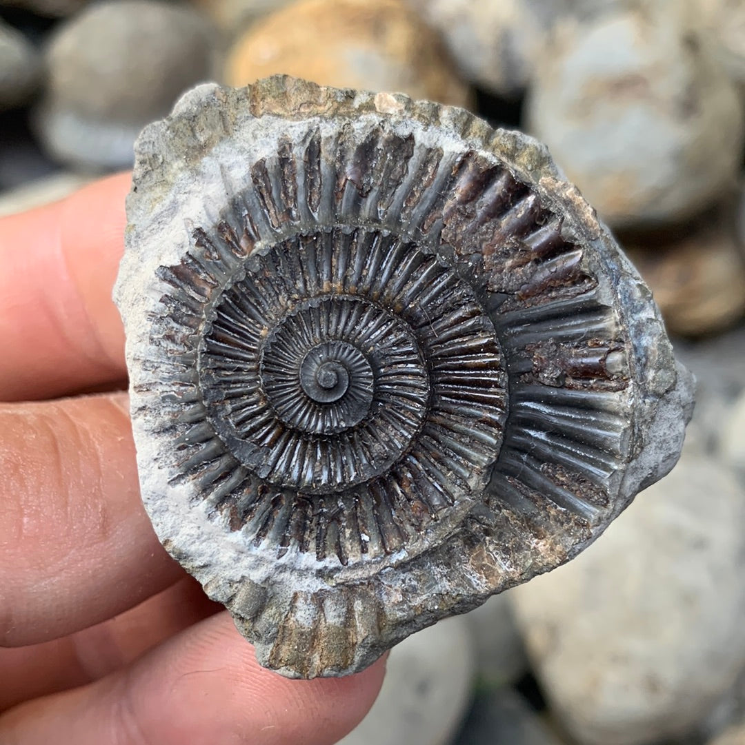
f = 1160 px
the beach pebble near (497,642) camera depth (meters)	0.26
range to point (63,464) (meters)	0.18
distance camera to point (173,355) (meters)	0.17
